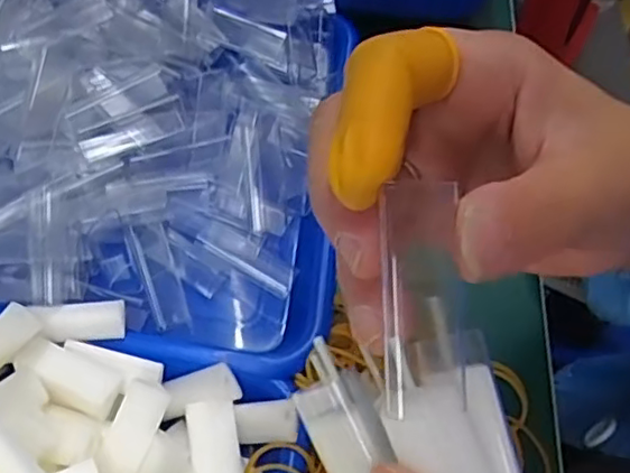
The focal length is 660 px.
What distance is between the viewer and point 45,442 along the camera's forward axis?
0.245m

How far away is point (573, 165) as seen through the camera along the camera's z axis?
178 mm

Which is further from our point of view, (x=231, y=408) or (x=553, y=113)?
(x=231, y=408)

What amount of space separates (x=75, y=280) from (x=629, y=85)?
1798 millimetres

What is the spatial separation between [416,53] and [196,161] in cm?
20.2

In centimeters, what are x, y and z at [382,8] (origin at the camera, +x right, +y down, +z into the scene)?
(4.3, -15.2, 44.7)

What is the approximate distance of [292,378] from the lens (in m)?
0.304

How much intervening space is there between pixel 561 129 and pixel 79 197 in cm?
22.9

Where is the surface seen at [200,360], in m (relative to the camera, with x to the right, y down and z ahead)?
(-0.053, 0.057, 0.300)

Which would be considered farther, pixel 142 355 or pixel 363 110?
pixel 142 355

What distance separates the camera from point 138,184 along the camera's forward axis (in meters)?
0.338

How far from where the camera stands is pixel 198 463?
0.890 feet

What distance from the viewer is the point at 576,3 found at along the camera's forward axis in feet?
4.517

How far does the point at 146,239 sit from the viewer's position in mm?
341

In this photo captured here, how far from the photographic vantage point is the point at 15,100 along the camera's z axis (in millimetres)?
332

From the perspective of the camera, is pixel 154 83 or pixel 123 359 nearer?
pixel 123 359

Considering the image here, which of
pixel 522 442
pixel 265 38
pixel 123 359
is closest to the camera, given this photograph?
pixel 123 359

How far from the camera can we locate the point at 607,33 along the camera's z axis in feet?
5.627

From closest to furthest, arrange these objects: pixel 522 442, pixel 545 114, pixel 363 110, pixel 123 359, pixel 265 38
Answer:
pixel 363 110
pixel 545 114
pixel 123 359
pixel 522 442
pixel 265 38

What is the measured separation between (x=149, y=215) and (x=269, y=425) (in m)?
0.125

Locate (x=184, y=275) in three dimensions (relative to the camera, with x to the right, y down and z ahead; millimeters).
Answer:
(-70, 20, 343)

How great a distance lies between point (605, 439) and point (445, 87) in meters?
0.262
